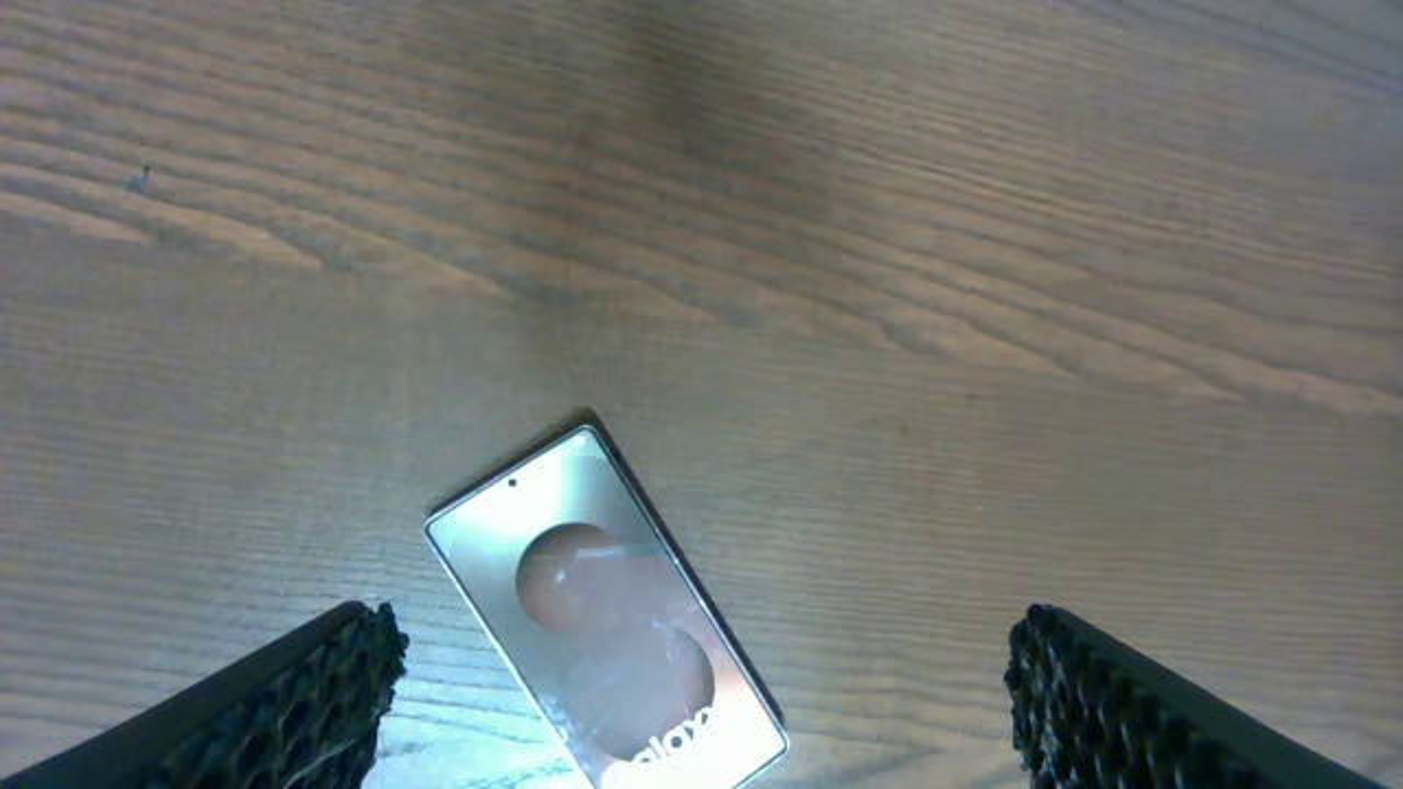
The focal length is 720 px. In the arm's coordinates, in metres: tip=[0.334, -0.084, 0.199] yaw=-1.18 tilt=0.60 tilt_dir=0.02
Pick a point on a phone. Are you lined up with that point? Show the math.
Phone: at (553, 544)
Spot straight below the gripper: (587, 524)
Error right in the image ≈ -0.013 m
Error up in the image ≈ -0.008 m
Image right, in the arm's axes = (cos(yaw), sin(yaw)) = (cos(-1.18), sin(-1.18)) = (0.381, -0.925)
Image up, in the arm's axes = (-sin(yaw), cos(yaw)) = (0.925, 0.381)
Move = error right * image right + error up * image up = -0.013 * (0.381, -0.925) + (-0.008) * (0.925, 0.381) = (-0.012, 0.009) m
Target = tip + move = (0.334, -0.084) + (-0.012, 0.009) = (0.322, -0.075) m
Length of the move = sqrt((-0.012)^2 + 0.009^2) = 0.015 m
Lined up (within 0.02 m)? 0.015 < 0.02, so yes
